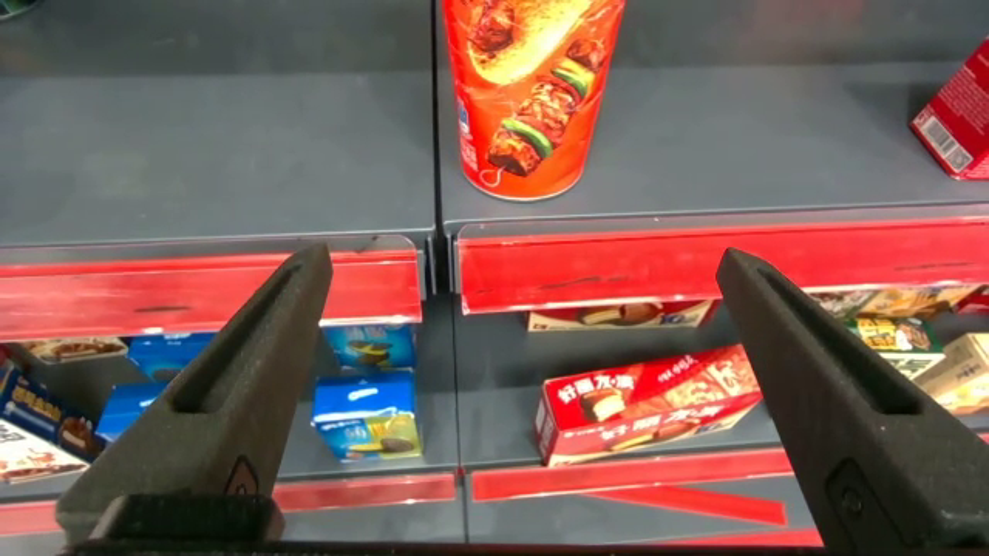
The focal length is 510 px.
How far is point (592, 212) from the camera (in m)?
0.240
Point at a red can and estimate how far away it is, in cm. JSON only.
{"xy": [530, 45], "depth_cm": 18.3}
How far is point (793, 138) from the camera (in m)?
0.270
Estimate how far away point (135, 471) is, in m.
0.066
